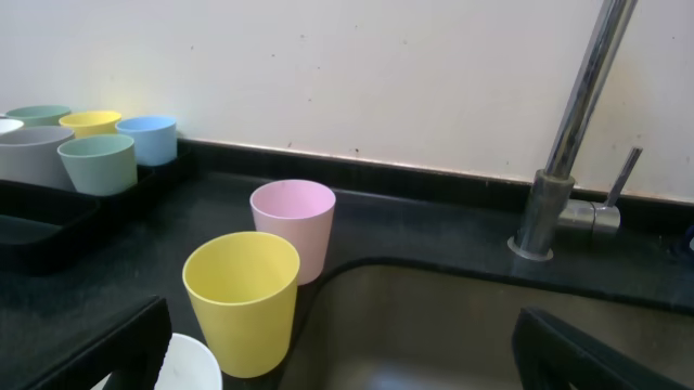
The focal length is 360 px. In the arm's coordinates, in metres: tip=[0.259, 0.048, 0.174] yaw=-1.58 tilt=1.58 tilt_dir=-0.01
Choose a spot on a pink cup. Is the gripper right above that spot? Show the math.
Pink cup: pixel (294, 229)
Going straight down, the gripper lands: below the image
Error right in the image ≈ -0.044 m
Error up in the image ≈ 0.178 m
Image right, in the arm's axes = (cos(yaw), sin(yaw)) = (cos(-1.58), sin(-1.58)) = (-0.009, -1.000)
Image up, in the arm's axes = (-sin(yaw), cos(yaw)) = (1.000, -0.009)
Move = error right × image right + error up × image up = -0.044 × (-0.009, -1.000) + 0.178 × (1.000, -0.009) = (0.178, 0.042) m
Target = tip + move = (0.259, 0.048) + (0.178, 0.042) = (0.437, 0.090) m
Length of the move = √(0.178² + 0.042²) = 0.183 m
Lined up (within 0.02 m)? 0.183 ≥ 0.02, so no
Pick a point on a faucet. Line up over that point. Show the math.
Faucet: pixel (569, 142)
Going straight down, the gripper lands: below the image
Error right in the image ≈ 0.209 m
Error up in the image ≈ 0.251 m
Image right, in the arm's axes = (cos(yaw), sin(yaw)) = (cos(-1.58), sin(-1.58)) = (-0.009, -1.000)
Image up, in the arm's axes = (-sin(yaw), cos(yaw)) = (1.000, -0.009)
Move = error right × image right + error up × image up = 0.209 × (-0.009, -1.000) + 0.251 × (1.000, -0.009) = (0.249, -0.211) m
Target = tip + move = (0.259, 0.048) + (0.249, -0.211) = (0.508, -0.163) m
Length of the move = √(0.249² + (-0.211)²) = 0.326 m
Lined up to begin with (within 0.02 m)? 0.326 ≥ 0.02, so no
